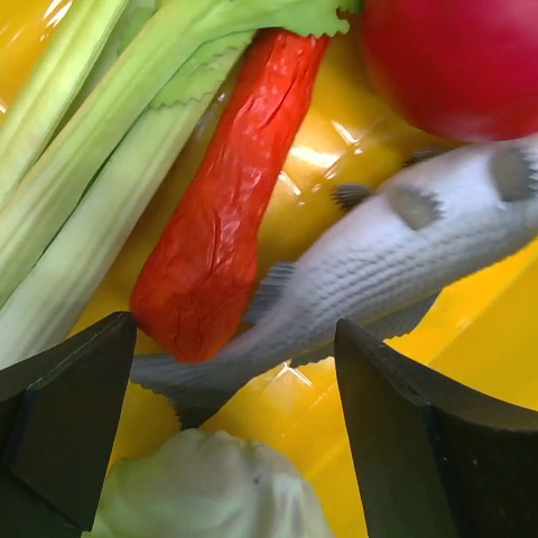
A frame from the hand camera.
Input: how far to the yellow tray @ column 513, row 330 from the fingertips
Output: 0.137 meters
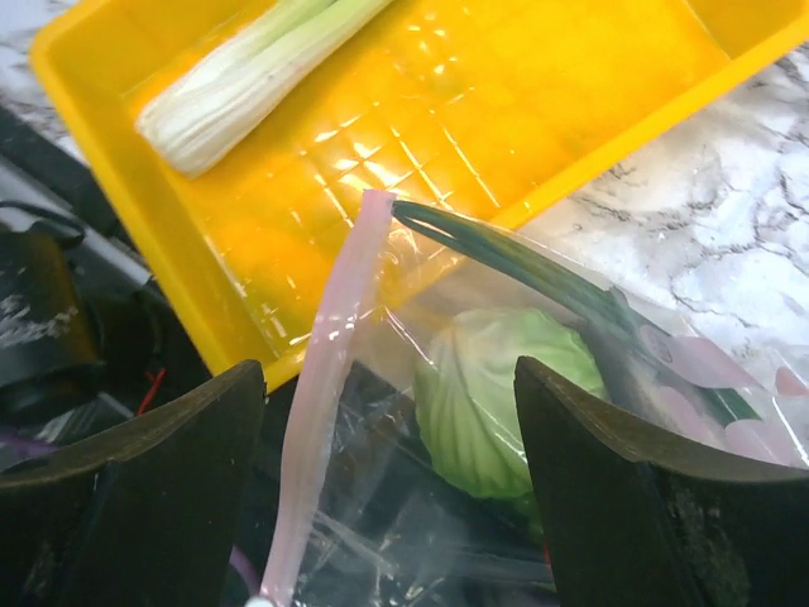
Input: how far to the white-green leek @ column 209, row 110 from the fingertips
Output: 0.220 meters
